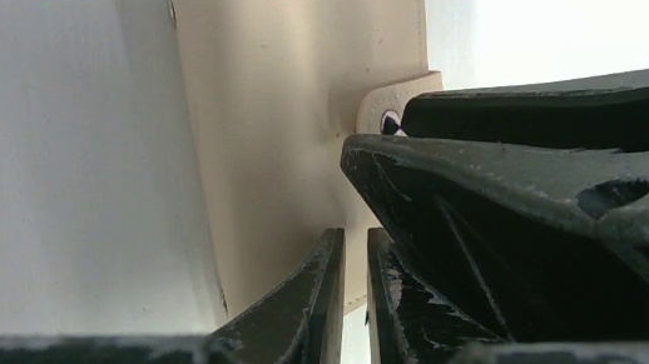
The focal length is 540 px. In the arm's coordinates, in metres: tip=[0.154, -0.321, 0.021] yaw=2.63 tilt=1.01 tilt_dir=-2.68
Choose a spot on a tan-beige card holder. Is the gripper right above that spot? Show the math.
Tan-beige card holder: pixel (298, 3)
Where the gripper would land: (317, 231)
Error right in the image ≈ -0.019 m
Error up in the image ≈ 0.060 m
Image right, in the arm's axes = (cos(yaw), sin(yaw)) = (cos(2.63), sin(2.63)) = (-0.872, 0.490)
Image up, in the arm's axes = (-sin(yaw), cos(yaw)) = (-0.490, -0.872)
Move = error right × image right + error up × image up = -0.019 × (-0.872, 0.490) + 0.060 × (-0.490, -0.872) = (-0.013, -0.062) m
Goal = tip + move = (0.154, -0.321) + (-0.013, -0.062) = (0.141, -0.383) m
Length of the move = √((-0.013)² + (-0.062)²) = 0.063 m
Lined up (within 0.02 m)? 0.063 ≥ 0.02, so no
